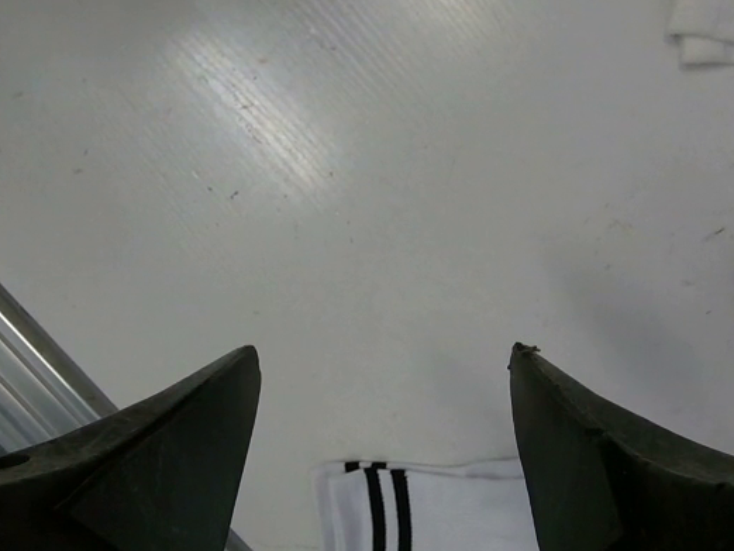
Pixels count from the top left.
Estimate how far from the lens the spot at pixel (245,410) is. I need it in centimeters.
approximately 13.8 cm
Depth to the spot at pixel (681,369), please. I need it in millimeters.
approximately 297 mm
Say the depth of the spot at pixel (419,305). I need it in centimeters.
approximately 32.8 cm
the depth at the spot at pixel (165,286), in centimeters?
approximately 36.9 cm
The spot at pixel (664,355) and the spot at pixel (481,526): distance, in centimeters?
approximately 15.4 cm
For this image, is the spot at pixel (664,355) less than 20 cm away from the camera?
nope
